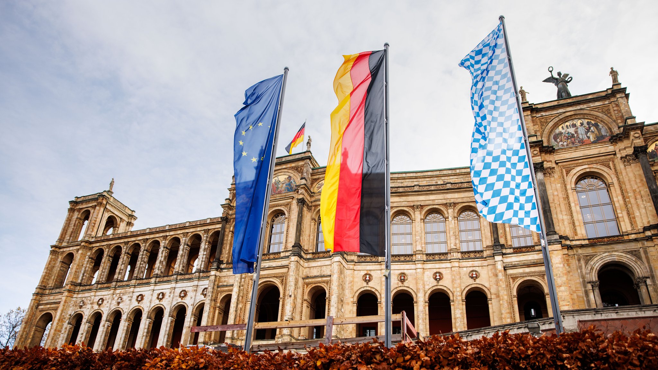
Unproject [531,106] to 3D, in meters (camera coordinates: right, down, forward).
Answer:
(14.47, -5.58, 32.00)

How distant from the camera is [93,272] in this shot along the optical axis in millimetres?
50281

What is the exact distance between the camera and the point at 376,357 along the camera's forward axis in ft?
28.8

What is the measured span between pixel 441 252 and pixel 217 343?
1775 centimetres

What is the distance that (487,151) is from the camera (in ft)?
45.8

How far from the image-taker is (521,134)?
13438 millimetres

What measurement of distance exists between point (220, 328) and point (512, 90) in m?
12.6

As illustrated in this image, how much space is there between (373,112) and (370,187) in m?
2.81

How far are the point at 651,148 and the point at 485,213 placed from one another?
25.1m

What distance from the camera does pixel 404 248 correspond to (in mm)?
33562

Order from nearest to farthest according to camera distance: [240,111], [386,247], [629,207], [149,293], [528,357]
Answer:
1. [528,357]
2. [386,247]
3. [240,111]
4. [629,207]
5. [149,293]

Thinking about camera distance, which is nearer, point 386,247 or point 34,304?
point 386,247

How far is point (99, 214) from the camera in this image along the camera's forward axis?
5231cm

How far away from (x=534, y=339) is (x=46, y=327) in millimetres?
54884

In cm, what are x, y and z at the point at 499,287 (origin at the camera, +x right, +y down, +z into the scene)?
(1093, 657, 2872)

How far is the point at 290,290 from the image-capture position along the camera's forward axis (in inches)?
1249

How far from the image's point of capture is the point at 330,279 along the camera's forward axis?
31.9 metres

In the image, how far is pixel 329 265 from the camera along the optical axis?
32844 mm

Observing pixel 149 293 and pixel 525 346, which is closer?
pixel 525 346

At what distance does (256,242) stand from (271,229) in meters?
21.8

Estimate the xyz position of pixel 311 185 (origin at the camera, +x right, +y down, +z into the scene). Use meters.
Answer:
(-1.45, 0.01, 37.22)

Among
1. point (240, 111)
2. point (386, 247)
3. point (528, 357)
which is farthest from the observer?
point (240, 111)

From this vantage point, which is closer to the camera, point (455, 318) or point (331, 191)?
point (331, 191)
